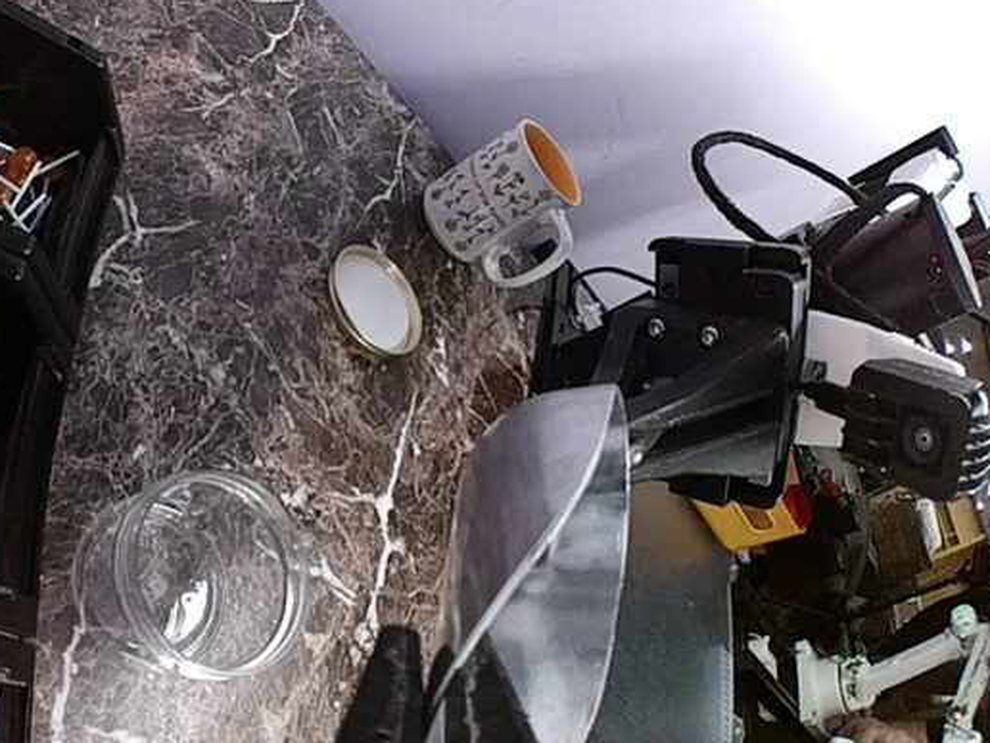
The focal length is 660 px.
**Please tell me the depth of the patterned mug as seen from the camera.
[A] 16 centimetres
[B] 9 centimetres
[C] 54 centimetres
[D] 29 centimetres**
C

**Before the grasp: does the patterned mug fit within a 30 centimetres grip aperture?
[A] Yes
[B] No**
A

